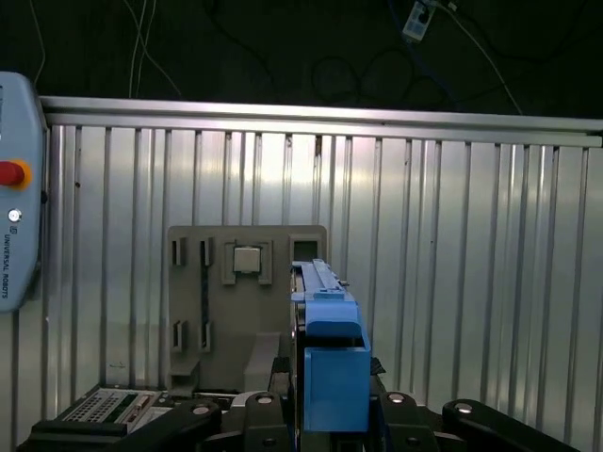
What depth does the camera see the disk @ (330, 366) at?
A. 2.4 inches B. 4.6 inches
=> B. 4.6 inches
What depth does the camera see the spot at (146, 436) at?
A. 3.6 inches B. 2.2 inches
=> A. 3.6 inches
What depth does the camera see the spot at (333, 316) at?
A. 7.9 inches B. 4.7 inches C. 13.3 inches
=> B. 4.7 inches
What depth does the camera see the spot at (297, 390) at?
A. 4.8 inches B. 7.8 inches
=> A. 4.8 inches
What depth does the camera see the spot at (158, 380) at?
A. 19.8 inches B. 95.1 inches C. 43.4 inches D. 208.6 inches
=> A. 19.8 inches
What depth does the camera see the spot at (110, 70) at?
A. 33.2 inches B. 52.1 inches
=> B. 52.1 inches
